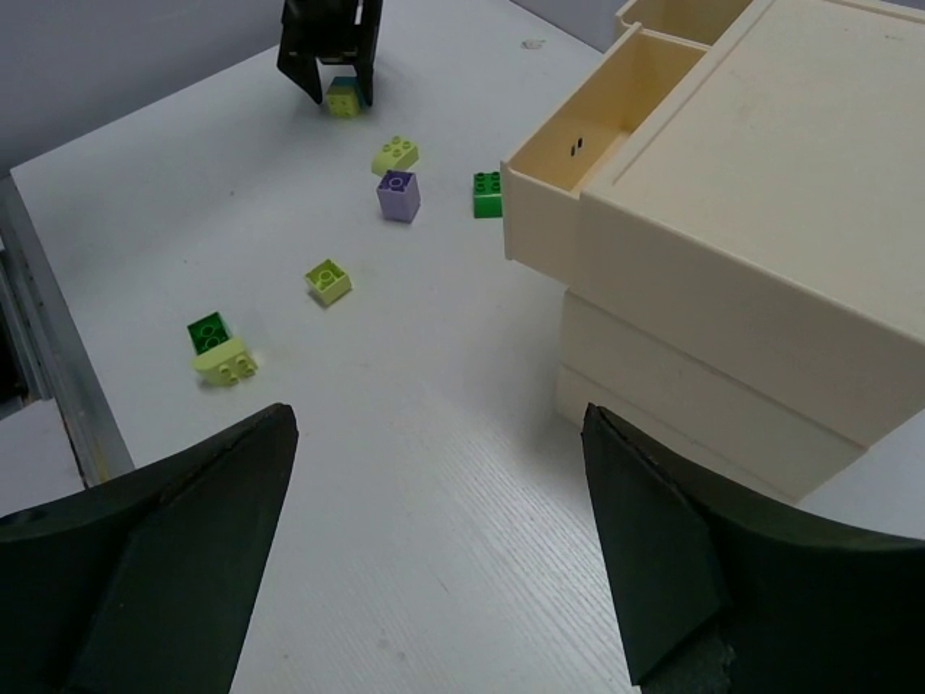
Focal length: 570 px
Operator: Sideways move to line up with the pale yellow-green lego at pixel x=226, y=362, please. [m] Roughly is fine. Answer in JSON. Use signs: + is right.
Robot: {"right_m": -0.20}
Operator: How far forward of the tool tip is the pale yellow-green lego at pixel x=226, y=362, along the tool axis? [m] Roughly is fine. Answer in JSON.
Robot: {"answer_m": 0.23}
